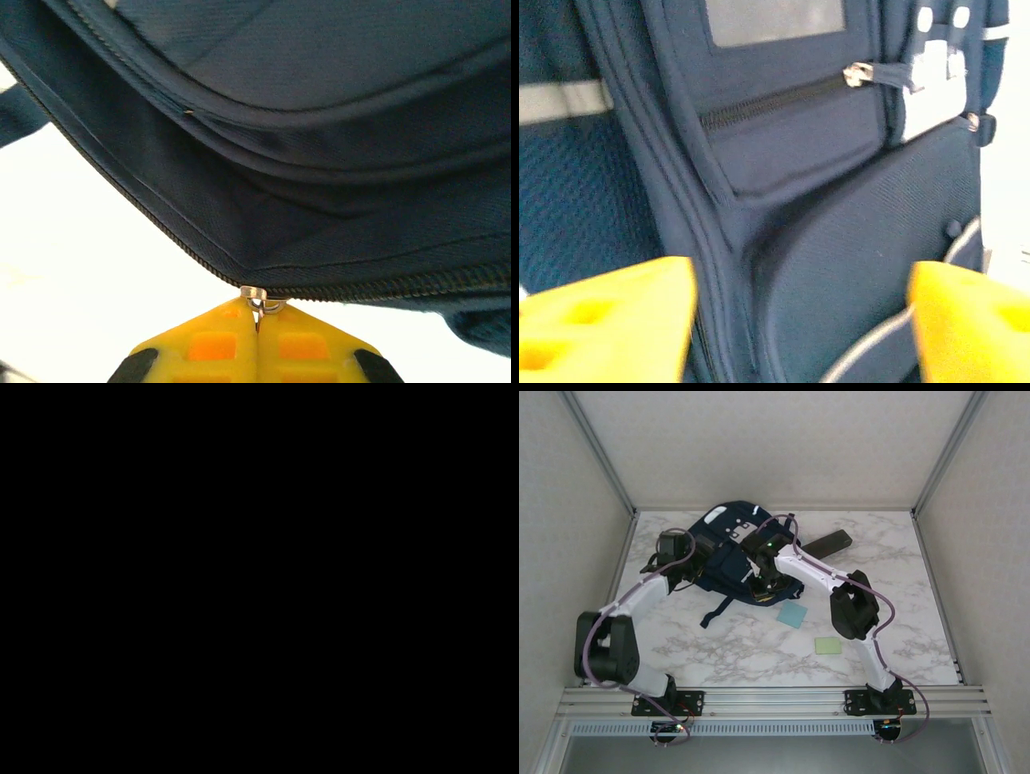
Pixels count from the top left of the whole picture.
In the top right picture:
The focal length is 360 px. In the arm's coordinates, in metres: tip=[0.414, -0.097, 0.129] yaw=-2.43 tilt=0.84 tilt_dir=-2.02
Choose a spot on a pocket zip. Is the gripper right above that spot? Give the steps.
Pocket zip: at (857, 73)
Going straight down, the gripper lands at: (691, 222)
Offset right in the image ~ 0.098 m
Offset up in the image ~ 0.060 m
Image right, in the arm's axes = (cos(yaw), sin(yaw)) = (cos(-2.43), sin(-2.43)) = (-0.757, -0.653)
Image up, in the arm's axes = (-sin(yaw), cos(yaw)) = (0.653, -0.757)
Move = offset right * image right + offset up * image up = 0.098 * (-0.757, -0.653) + 0.060 * (0.653, -0.757) = (-0.035, -0.109) m
Target = tip + move = (0.414, -0.097) + (-0.035, -0.109) = (0.379, -0.206) m
Distance to move = sqrt((-0.035)**2 + (-0.109)**2) = 0.114 m
Lined up (within 0.02 m)? 0.114 >= 0.02, so no
